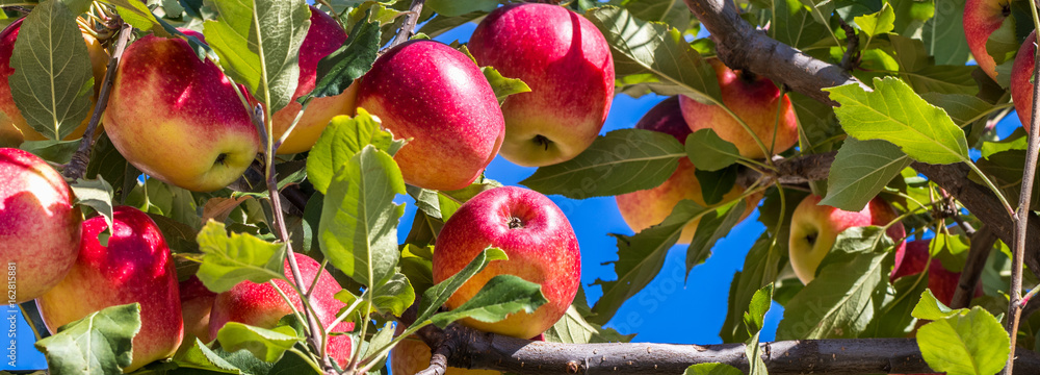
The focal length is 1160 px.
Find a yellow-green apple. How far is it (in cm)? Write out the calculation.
Pixel: (178, 117)
Opposite edges: (124, 52), (236, 177)
Apparent size = √((236 − 124)² + (177 − 52)²) = 168 px
Physical size ≈ 7.8 cm
Depth = focal length × physical size / apparent size = 1160 × 7.8 / 168 = 53.9 cm
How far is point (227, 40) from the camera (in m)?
0.498
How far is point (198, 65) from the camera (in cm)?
54.9
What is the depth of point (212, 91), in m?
0.544
